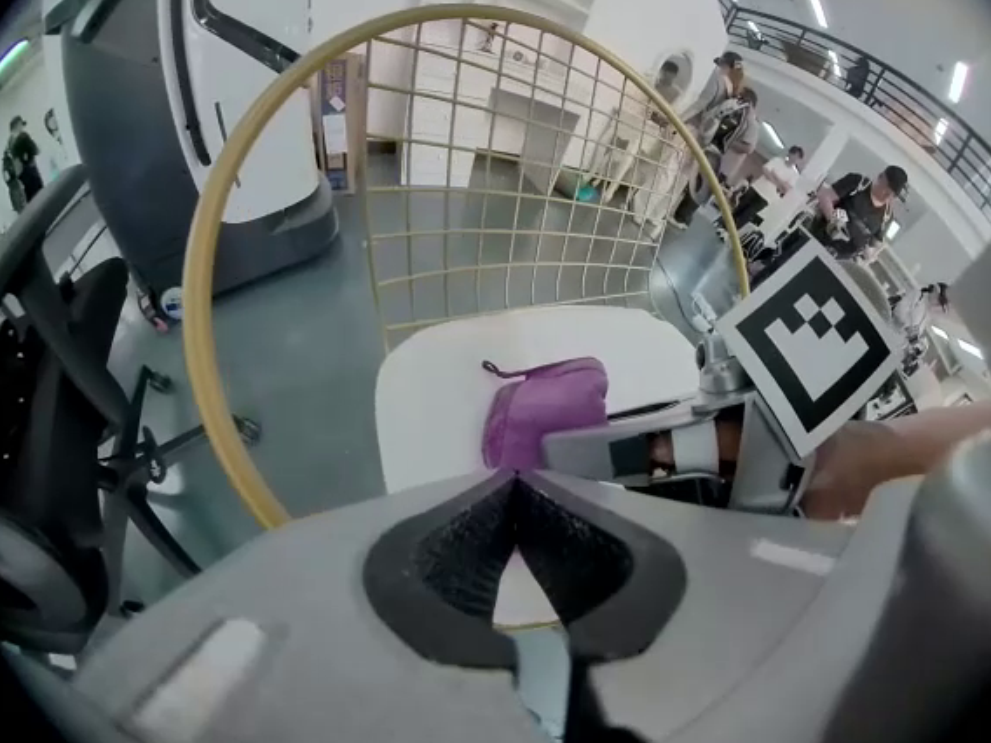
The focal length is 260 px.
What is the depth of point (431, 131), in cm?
109.7
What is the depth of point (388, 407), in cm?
17.5
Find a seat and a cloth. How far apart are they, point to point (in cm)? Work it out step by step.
Seat: at (456, 391), depth ≈ 21.0 cm
Cloth: at (545, 410), depth ≈ 17.6 cm
Gap in the image plane ≈ 6.8 cm
Depth gap = 21.0 - 17.6 = 3.4 cm
Total distance = √(gap in the image plane² + depth gap²) = √(6.8² + 3.4²) = 7.6 cm
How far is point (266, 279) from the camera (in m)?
0.693
